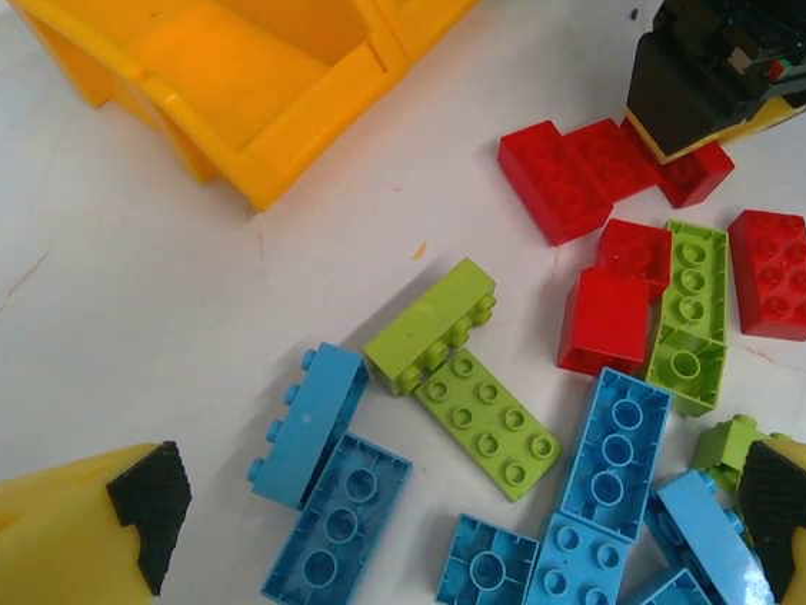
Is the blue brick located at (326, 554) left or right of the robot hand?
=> Left
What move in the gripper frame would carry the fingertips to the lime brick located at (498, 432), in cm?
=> 1.9cm right, 10.1cm down, 11.9cm forward
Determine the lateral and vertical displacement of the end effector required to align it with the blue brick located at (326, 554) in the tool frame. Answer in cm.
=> 4.9cm left, 12.0cm down
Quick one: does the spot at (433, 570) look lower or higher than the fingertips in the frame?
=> Lower
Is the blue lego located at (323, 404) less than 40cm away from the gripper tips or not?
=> Yes
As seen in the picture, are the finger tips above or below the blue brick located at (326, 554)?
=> Above
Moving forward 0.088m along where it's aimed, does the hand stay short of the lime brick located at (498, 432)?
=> Yes
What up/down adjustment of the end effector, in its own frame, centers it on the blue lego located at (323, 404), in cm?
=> 7.8cm down
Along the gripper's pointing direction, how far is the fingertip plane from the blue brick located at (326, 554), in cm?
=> 7.3cm
